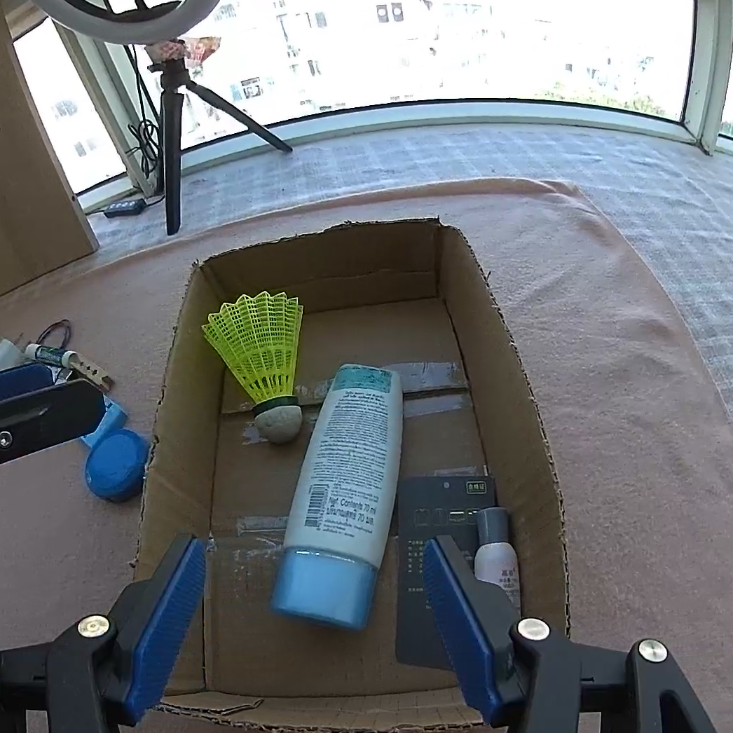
### If a robot wrongly reported which side of the blue round lid the blue cap at (324,588) is on, what did it report, right or left?
left

### Cutting the photo along a vertical line between the small white bottle at (496,561) and the yellow shuttlecock, which half, right or left, would the yellow shuttlecock end up in?
left

### Of the blue round lid or the black card at (443,512), which one would someone be wrong to call the one on the right in this photo?
the blue round lid

### If the robot exchanged the positions of the small white bottle at (496,561) and the yellow shuttlecock, would the small white bottle at (496,561) appear on the left or right of the yellow shuttlecock?
left

